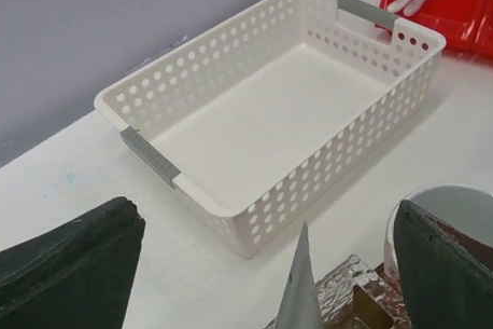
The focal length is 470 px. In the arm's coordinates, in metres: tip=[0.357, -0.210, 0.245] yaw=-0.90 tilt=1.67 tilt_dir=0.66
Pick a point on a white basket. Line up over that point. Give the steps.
White basket: at (262, 108)
Spot straight below the gripper: (280, 285)
Offset right in the picture ≈ -0.041 m
Offset up in the picture ≈ 0.318 m
Picture right, in the arm's axes = (cos(yaw), sin(yaw)) = (cos(-0.90), sin(-0.90)) = (0.622, -0.783)
Picture up, in the arm's axes = (-sin(yaw), cos(yaw)) = (0.783, 0.622)
Move = offset right * picture right + offset up * picture up = -0.041 * (0.622, -0.783) + 0.318 * (0.783, 0.622) = (0.223, 0.230) m
Target = tip + move = (0.357, -0.210) + (0.223, 0.230) = (0.580, 0.020) m
Length of the move = sqrt(0.223^2 + 0.230^2) = 0.320 m
Already lined up (within 0.02 m)? 0.320 >= 0.02, so no
